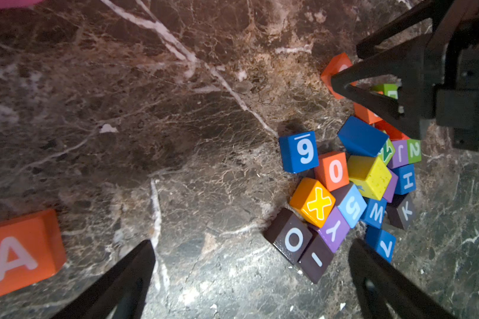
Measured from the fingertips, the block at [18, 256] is 5 inches away.
